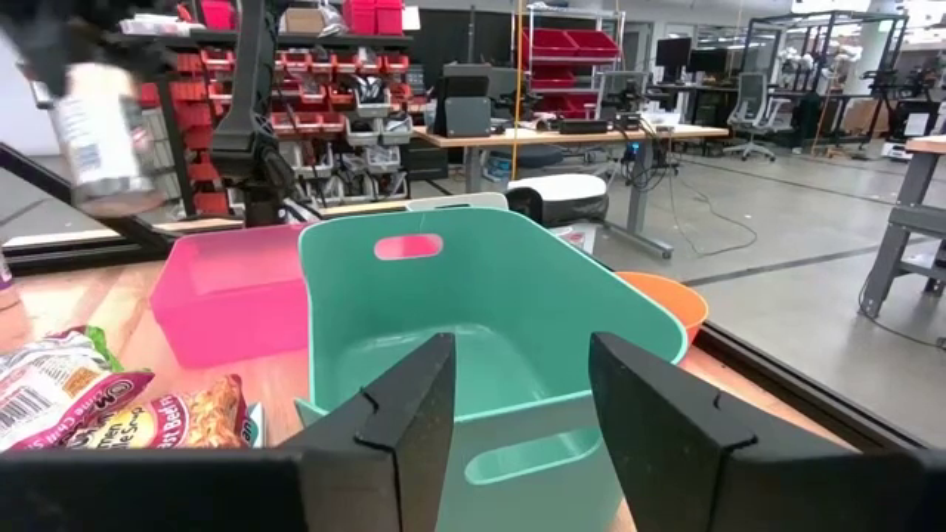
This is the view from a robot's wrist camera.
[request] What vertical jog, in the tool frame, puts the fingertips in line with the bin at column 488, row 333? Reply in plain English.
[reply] Go 6.2 inches down.
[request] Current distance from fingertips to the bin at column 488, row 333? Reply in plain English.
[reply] It measures 13.4 inches.
